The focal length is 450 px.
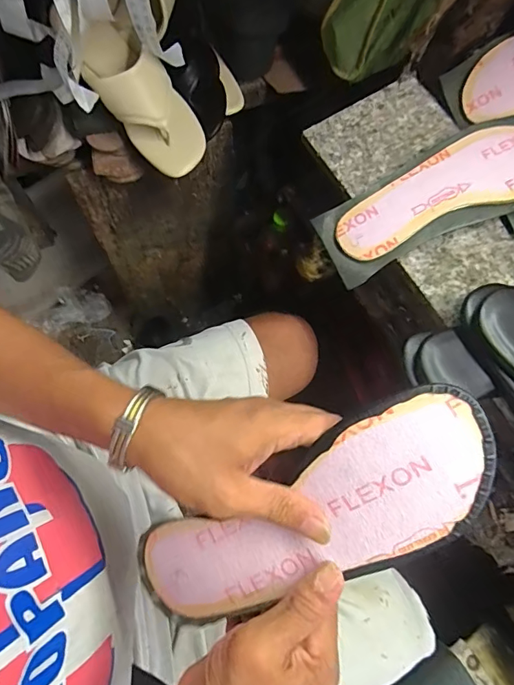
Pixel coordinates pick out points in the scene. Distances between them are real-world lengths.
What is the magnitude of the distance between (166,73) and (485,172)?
376 millimetres

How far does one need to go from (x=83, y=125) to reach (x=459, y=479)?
56.2cm

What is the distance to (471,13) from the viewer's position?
1.596 ft

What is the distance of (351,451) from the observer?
0.289 m

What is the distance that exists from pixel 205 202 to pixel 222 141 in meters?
0.124

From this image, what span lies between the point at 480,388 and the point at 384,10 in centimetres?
42.4

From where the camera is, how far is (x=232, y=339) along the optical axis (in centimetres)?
54.3

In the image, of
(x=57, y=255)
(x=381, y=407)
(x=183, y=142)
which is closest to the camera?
(x=381, y=407)

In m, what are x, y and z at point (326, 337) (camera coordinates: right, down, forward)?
(0.140, -0.012, 0.945)

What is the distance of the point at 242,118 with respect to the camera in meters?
1.062

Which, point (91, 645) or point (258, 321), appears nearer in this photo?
point (91, 645)

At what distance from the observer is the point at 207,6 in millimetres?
581

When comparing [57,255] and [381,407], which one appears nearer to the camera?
[381,407]

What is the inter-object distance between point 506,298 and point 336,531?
0.837 feet

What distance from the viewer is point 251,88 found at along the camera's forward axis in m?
0.661

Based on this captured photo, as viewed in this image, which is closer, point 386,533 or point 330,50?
point 386,533

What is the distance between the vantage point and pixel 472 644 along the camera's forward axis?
0.553 m

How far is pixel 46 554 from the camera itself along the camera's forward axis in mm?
311

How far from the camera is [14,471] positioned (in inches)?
12.62

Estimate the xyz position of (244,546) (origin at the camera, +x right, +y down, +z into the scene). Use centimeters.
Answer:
(-1.0, 13.9, 31.5)

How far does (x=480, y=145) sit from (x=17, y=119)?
546mm

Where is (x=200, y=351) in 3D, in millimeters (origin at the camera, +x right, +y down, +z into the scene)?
(-69, 10, 538)

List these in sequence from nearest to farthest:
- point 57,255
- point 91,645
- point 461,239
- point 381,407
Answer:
point 381,407, point 91,645, point 461,239, point 57,255
